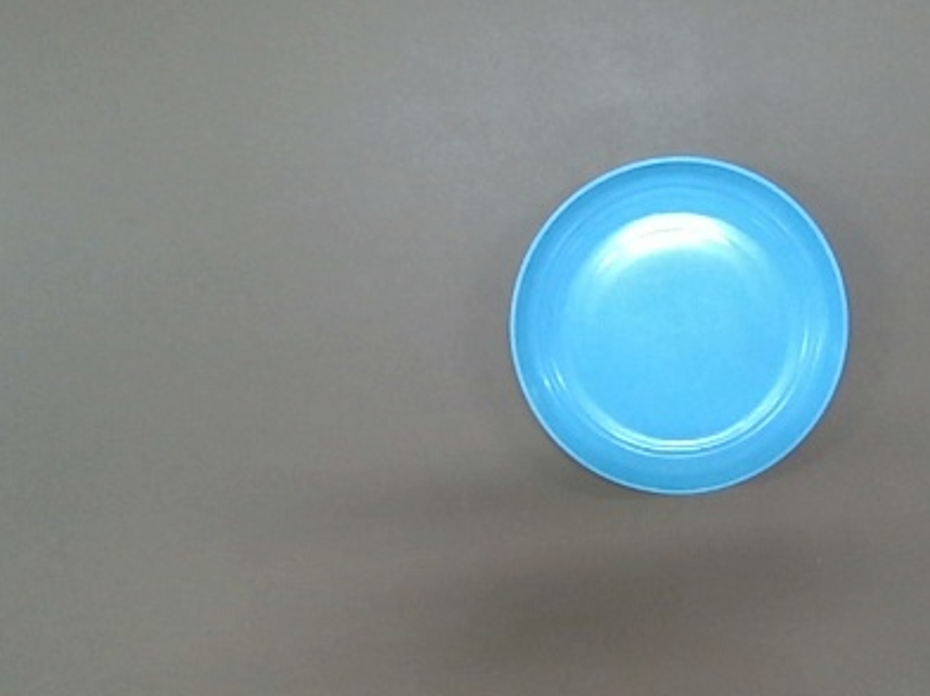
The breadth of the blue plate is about 19.6 cm.
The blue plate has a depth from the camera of 55.3 cm.
